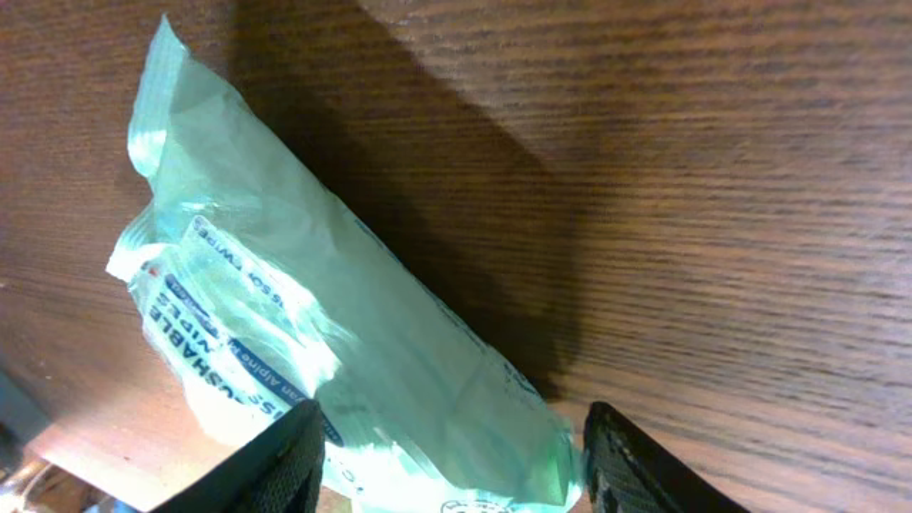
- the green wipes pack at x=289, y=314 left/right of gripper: left
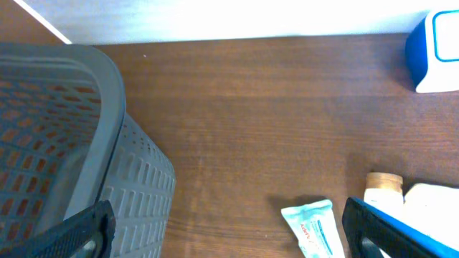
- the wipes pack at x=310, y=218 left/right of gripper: right
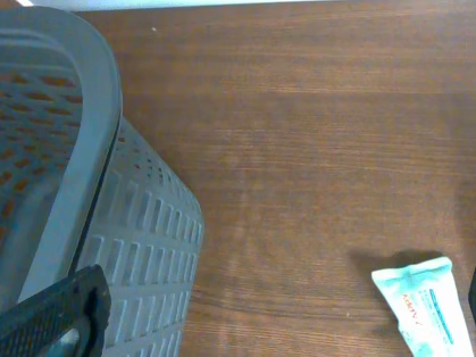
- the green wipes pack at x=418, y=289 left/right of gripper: right
